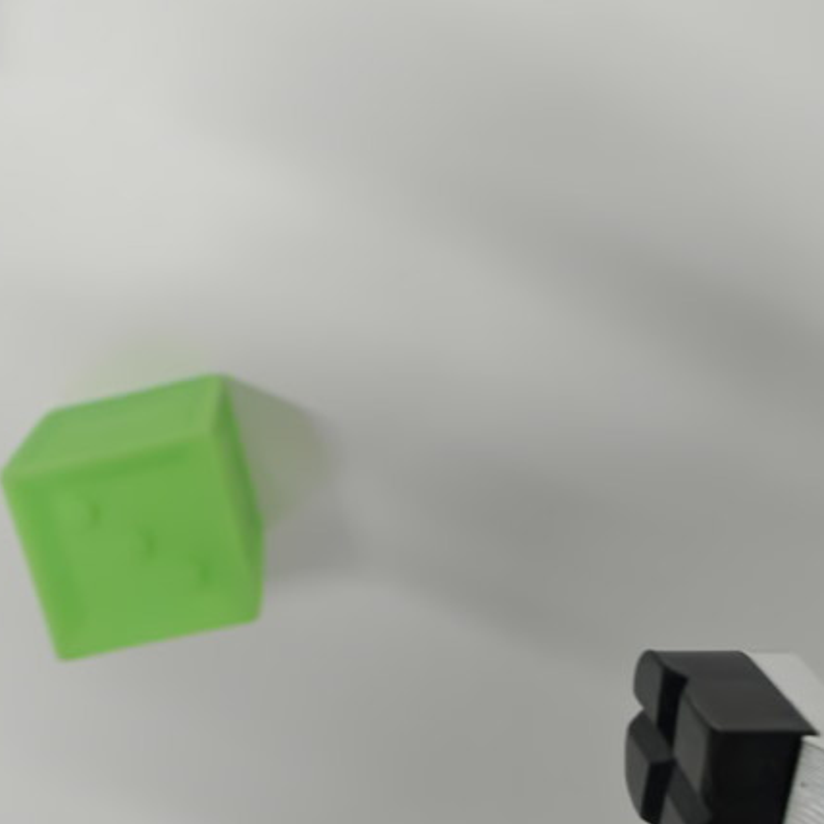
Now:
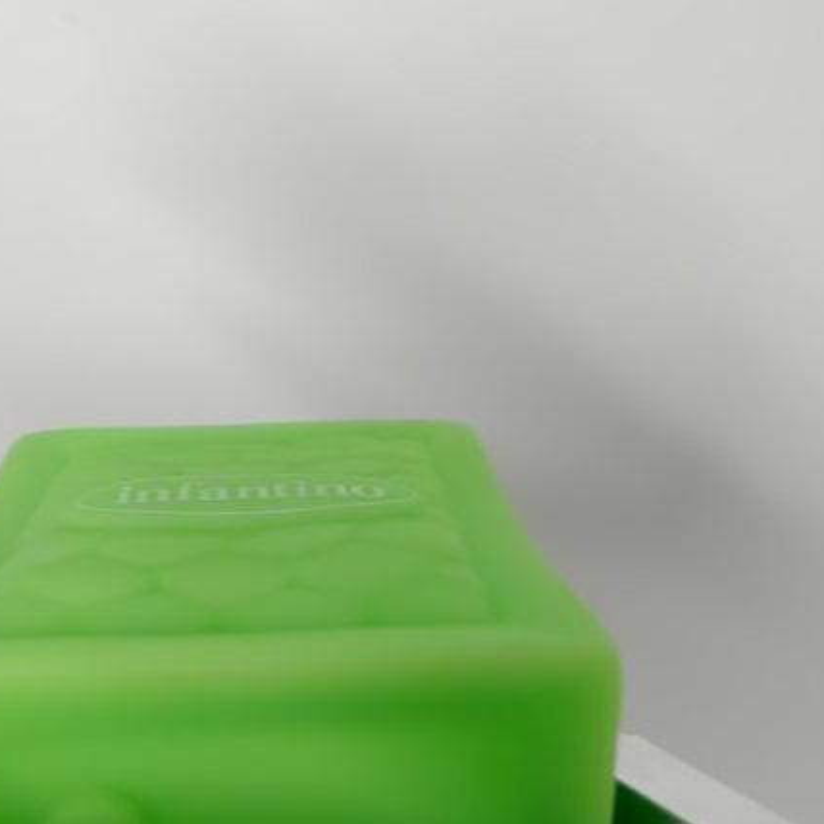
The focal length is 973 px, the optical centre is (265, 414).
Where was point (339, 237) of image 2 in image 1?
[206, 327]
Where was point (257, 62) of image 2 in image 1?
[96, 192]
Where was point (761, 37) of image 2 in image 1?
[547, 73]
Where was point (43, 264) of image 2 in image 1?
out of view
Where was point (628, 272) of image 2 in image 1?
[476, 306]
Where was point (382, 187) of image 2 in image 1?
[233, 276]
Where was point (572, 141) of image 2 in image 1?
[395, 201]
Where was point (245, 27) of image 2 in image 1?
[79, 165]
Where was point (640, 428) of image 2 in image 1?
[522, 441]
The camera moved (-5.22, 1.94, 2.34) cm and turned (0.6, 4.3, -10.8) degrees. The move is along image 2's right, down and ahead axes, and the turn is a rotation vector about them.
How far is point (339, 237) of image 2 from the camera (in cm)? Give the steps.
Same point in image 1: (206, 327)
Lens distortion: small
Corrected for the turn = (206, 327) rotated by (-0.6, -4.3, 10.8) degrees = (149, 320)
Parallax in x = 149 - 339 = -190 px
Pixels from centre = 149 - 265 = -116 px
Depth = (focal length * move right - pixels from centre * move ahead) / parallax = (973 * (-5.22) - (-116) * 2.34) / (-190) = (-5079.06 - (-271.44)) / (-190) = -4807.62 / (-190) = 25.3 cm
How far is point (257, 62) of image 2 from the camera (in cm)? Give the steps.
Same point in image 1: (96, 192)
Lens distortion: small
Corrected for the turn = (96, 192) rotated by (-0.6, -4.3, 10.8) degrees = (65, 165)
Parallax in x = 65 - 257 = -192 px
Pixels from centre = 65 - 265 = -200 px
Depth = (focal length * move right - pixels from centre * move ahead) / parallax = (973 * (-5.22) - (-200) * 2.34) / (-192) = (-5079.06 - (-468)) / (-192) = -4611.06 / (-192) = 24.0 cm
